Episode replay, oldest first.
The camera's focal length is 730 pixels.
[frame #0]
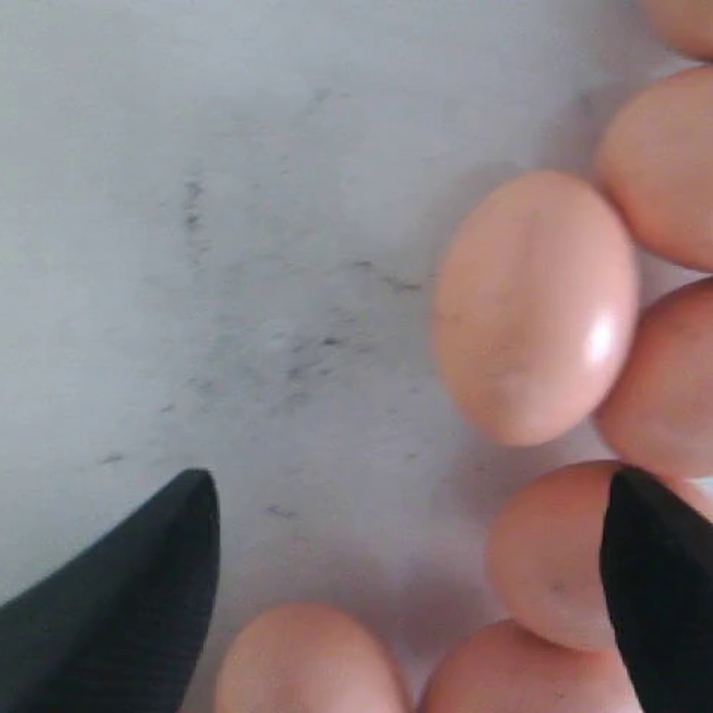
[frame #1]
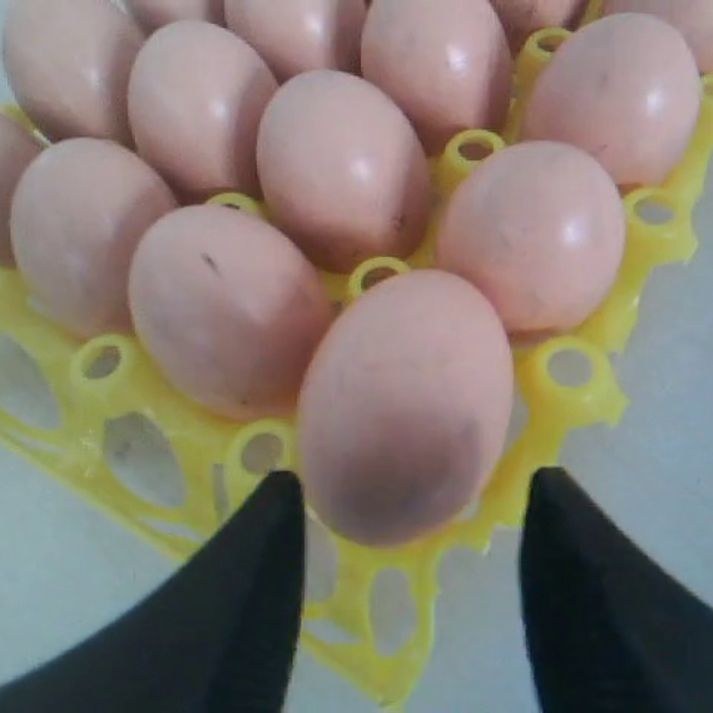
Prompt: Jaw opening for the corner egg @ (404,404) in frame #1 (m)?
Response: 0.039 m

